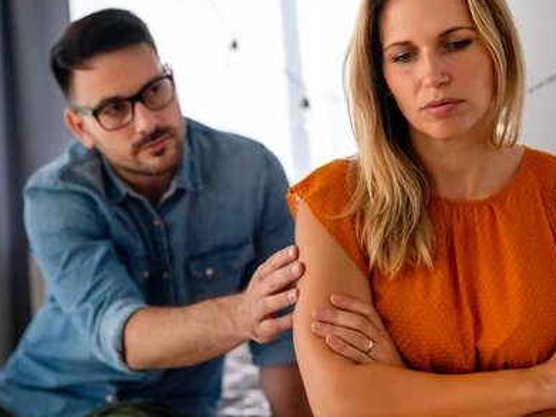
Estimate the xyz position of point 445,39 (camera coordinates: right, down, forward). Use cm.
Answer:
(23, -23, 108)

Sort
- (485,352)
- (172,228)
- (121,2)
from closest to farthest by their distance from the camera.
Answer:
(485,352) < (172,228) < (121,2)

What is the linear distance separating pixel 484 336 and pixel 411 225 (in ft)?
0.58

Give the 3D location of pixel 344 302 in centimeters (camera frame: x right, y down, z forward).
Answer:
(9, 13, 108)

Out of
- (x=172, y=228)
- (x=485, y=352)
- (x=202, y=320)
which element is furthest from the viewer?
(x=172, y=228)

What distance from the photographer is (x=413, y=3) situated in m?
1.10

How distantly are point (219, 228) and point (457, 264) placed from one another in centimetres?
70

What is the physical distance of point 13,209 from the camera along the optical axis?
261 cm

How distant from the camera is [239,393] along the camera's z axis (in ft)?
6.82

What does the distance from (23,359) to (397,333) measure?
108 cm

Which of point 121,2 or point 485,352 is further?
point 121,2

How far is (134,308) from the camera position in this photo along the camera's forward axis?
151 cm

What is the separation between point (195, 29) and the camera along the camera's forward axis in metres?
2.60

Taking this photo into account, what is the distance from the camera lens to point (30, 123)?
255cm

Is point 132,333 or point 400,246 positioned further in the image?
point 132,333

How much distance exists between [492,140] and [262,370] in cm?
77

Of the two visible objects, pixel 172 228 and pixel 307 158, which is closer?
pixel 172 228

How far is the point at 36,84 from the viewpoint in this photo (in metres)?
2.54

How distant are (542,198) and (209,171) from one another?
30.9 inches

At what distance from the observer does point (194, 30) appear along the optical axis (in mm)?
2604

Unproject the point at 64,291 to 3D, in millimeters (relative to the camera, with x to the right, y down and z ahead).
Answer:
(-434, 168, 1650)

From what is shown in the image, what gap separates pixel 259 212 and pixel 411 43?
2.27ft

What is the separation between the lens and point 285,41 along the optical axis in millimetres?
2596
